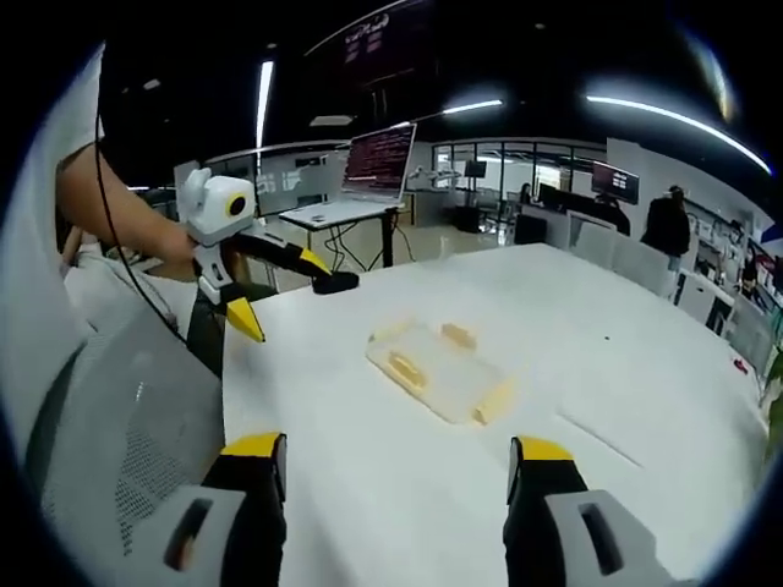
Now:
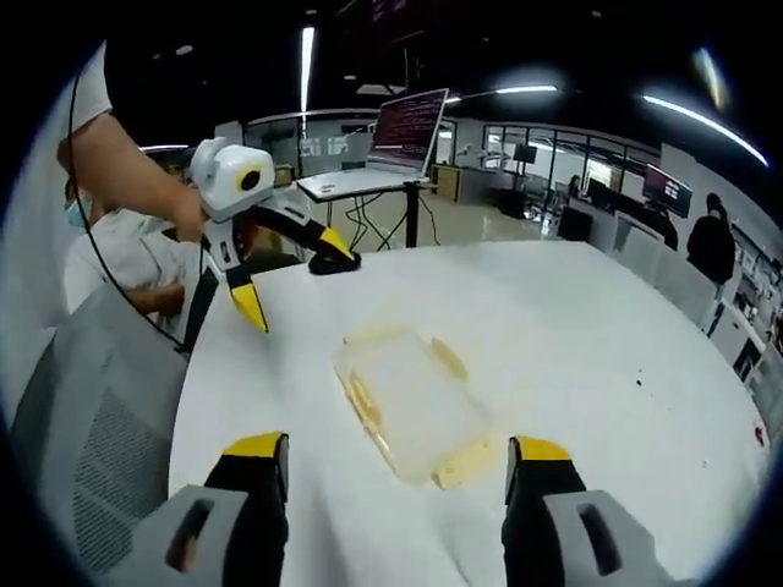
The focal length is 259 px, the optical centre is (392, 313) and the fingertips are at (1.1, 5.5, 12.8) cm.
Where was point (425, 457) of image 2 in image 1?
[463, 406]
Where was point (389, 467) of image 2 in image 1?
[438, 416]
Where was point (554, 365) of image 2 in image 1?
[540, 335]
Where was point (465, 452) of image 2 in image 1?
[490, 398]
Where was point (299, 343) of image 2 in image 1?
[325, 347]
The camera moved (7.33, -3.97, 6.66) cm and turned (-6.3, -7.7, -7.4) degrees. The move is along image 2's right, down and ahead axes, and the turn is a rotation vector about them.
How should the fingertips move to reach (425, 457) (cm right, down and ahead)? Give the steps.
Match in image 1: (463, 406)
Lens distortion: too large to triangulate
Estimated depth: about 19.7 cm
Right of the camera: about 2.8 cm
Down from the camera: about 12.5 cm
From the fingertips = (right, down, depth) - fingertips = (2.8, 12.5, 19.7) - (1.1, 5.5, 12.8) = (1.7, 7.0, 6.9) cm
Between the fingers? no
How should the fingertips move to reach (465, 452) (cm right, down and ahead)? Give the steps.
Match in image 1: (490, 398)
Lens distortion: too large to triangulate
Estimated depth: about 19.9 cm
Right of the camera: about 6.4 cm
Down from the camera: about 12.3 cm
From the fingertips = (right, down, depth) - fingertips = (6.4, 12.3, 19.9) - (1.1, 5.5, 12.8) = (5.3, 6.8, 7.1) cm
Between the fingers? no
